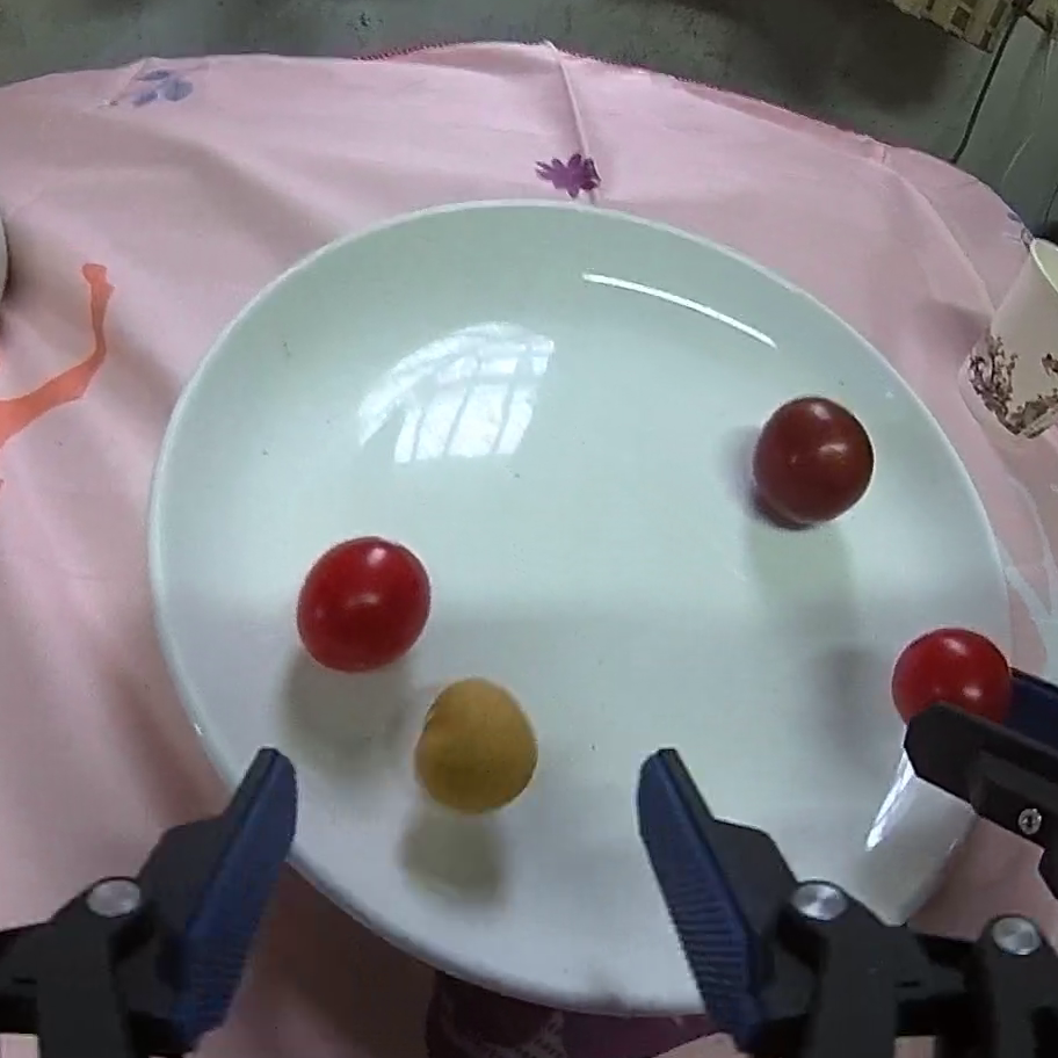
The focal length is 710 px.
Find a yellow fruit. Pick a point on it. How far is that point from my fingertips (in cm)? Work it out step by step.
Where the fingertips would meet: at (462, 765), depth ~ 13.1 cm
Yellow fruit: at (473, 744), depth ~ 13.8 cm
Forward = object depth - fingertip depth = 13.8 - 13.1 = 0.7 cm
Right of the fingertips ~ 0.2 cm
Down from the fingertips ~ -0.2 cm
Straight-line distance = sqrt(forward**2 + right**2 + down**2) = sqrt(0.7**2 + 0.2**2 + (-0.2)**2) = 0.8 cm
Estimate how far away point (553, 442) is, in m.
0.22
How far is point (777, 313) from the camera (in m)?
0.24
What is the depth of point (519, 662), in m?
0.18
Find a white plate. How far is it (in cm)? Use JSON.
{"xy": [581, 330], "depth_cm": 23.8}
